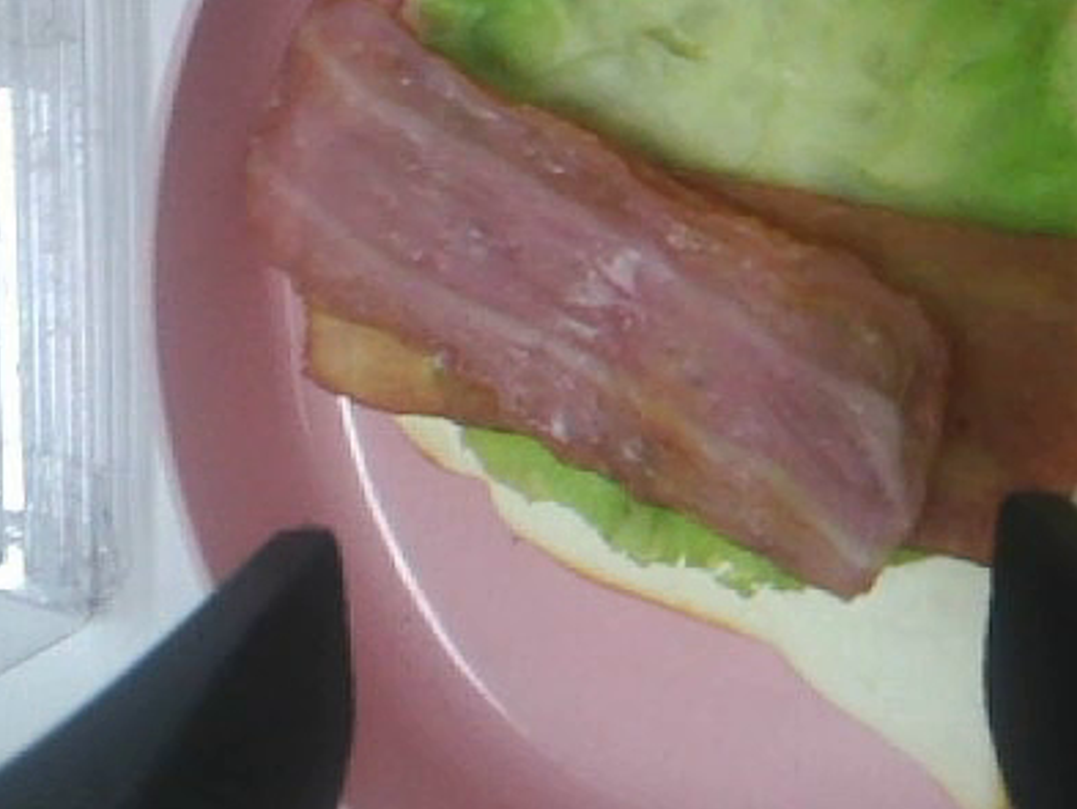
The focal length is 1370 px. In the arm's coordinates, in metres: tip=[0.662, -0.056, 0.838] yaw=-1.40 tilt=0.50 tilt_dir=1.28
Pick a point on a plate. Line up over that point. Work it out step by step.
Plate: pixel (601, 771)
Spot straight below the gripper: (840, 439)
Gap right in the image ≈ -0.049 m
Gap up in the image ≈ -0.072 m
Image right, in the arm's axes = (cos(yaw), sin(yaw)) = (cos(-1.40), sin(-1.40)) = (0.170, -0.985)
Image up, in the arm's axes = (-sin(yaw), cos(yaw)) = (0.985, 0.170)
Move = gap right * image right + gap up * image up = -0.049 * (0.170, -0.985) + (-0.072) * (0.985, 0.170) = (-0.079, 0.036) m
Target = tip + move = (0.662, -0.056) + (-0.079, 0.036) = (0.583, -0.020) m
Distance to move = sqrt((-0.079)^2 + 0.036^2) = 0.087 m
Lined up before the move (within 0.02 m)? 0.087 >= 0.02, so no
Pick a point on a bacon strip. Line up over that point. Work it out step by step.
Bacon strip: pixel (716, 360)
Spot straight below the gripper: (840, 439)
Gap right in the image ≈ -0.018 m
Gap up in the image ≈ 0.008 m
Image right, in the arm's axes = (cos(yaw), sin(yaw)) = (cos(-1.40), sin(-1.40)) = (0.170, -0.985)
Image up, in the arm's axes = (-sin(yaw), cos(yaw)) = (0.985, 0.170)
Move = gap right * image right + gap up * image up = -0.018 * (0.170, -0.985) + 0.008 * (0.985, 0.170) = (0.005, 0.019) m
Target = tip + move = (0.662, -0.056) + (0.005, 0.019) = (0.667, -0.037) m
Distance to move = sqrt(0.005^2 + 0.019^2) = 0.01965 m
Lined up before the move (within 0.02 m)? 0.01965 < 0.02, so yes
